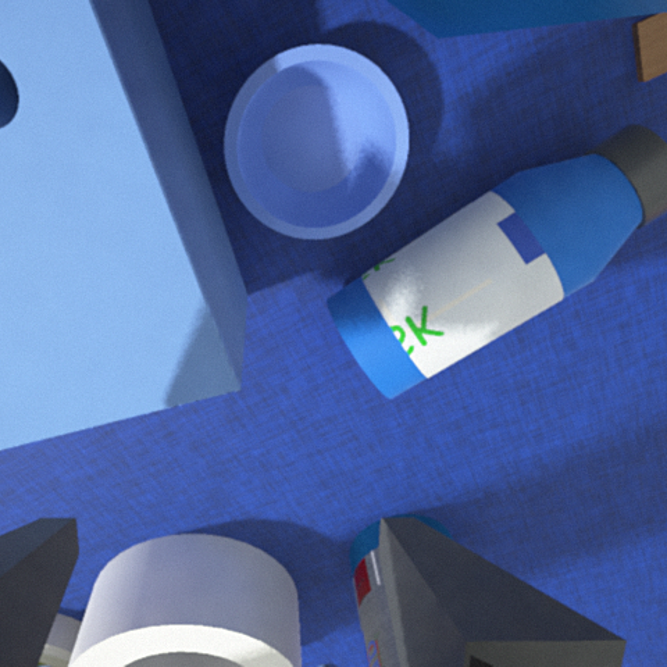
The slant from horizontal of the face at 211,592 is 90 degrees.
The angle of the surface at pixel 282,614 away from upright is 0 degrees.
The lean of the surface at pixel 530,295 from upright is 79 degrees.
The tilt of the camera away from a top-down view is 29 degrees.
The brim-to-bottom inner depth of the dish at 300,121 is 1.9 cm.
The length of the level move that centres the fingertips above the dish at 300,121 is 8.0 cm.
